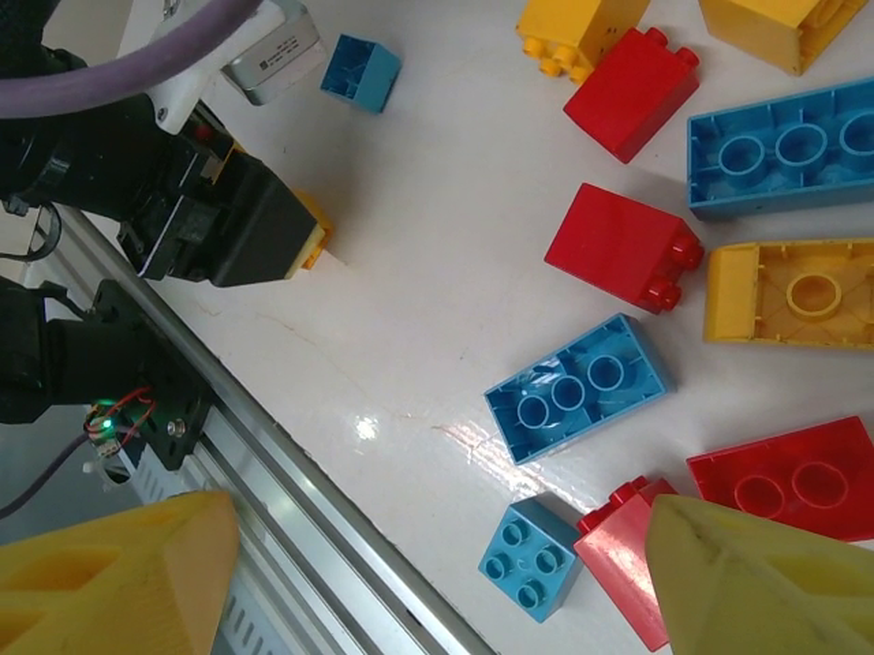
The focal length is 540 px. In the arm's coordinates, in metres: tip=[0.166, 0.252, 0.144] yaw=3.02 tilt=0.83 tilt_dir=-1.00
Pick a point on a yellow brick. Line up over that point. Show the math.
Yellow brick: pixel (787, 33)
Spot straight below the gripper: (643, 457)
Gap right in the picture ≈ 0.056 m
Gap up in the picture ≈ 0.133 m
Picture right, in the arm's axes = (cos(yaw), sin(yaw)) = (cos(3.02), sin(3.02)) = (-0.993, 0.121)
Picture up, in the arm's axes = (-sin(yaw), cos(yaw)) = (-0.121, -0.993)
Move = gap right * picture right + gap up * picture up = 0.056 * (-0.993, 0.121) + 0.133 * (-0.121, -0.993) = (-0.072, -0.125) m
Target = tip + move = (0.166, 0.252) + (-0.072, -0.125) = (0.094, 0.127) m
Distance to move = sqrt((-0.072)^2 + (-0.125)^2) = 0.144 m
Lined up before moving (within 0.02 m)? 0.144 >= 0.02, so no
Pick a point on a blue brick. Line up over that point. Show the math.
Blue brick: pixel (608, 371)
Spot straight below the gripper: (643, 457)
Gap right in the picture ≈ -0.007 m
Gap up in the picture ≈ 0.031 m
Picture right, in the arm's axes = (cos(yaw), sin(yaw)) = (cos(3.02), sin(3.02)) = (-0.993, 0.121)
Picture up, in the arm's axes = (-sin(yaw), cos(yaw)) = (-0.121, -0.993)
Move = gap right * picture right + gap up * picture up = -0.007 * (-0.993, 0.121) + 0.031 * (-0.121, -0.993) = (0.003, -0.032) m
Target = tip + move = (0.166, 0.252) + (0.003, -0.032) = (0.169, 0.220) m
Distance to move = sqrt(0.003^2 + (-0.032)^2) = 0.032 m
Lined up before moving (within 0.02 m)? 0.032 >= 0.02, so no
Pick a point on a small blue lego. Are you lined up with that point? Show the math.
Small blue lego: pixel (362, 71)
Spot straight below the gripper: (643, 457)
Gap right in the picture ≈ -0.134 m
Gap up in the picture ≈ 0.199 m
Picture right, in the arm's axes = (cos(yaw), sin(yaw)) = (cos(3.02), sin(3.02)) = (-0.993, 0.121)
Picture up, in the arm's axes = (-sin(yaw), cos(yaw)) = (-0.121, -0.993)
Move = gap right * picture right + gap up * picture up = -0.134 * (-0.993, 0.121) + 0.199 * (-0.121, -0.993) = (0.109, -0.214) m
Target = tip + move = (0.166, 0.252) + (0.109, -0.214) = (0.275, 0.038) m
Distance to move = sqrt(0.109^2 + (-0.214)^2) = 0.240 m
Lined up (within 0.02 m)? 0.240 >= 0.02, so no
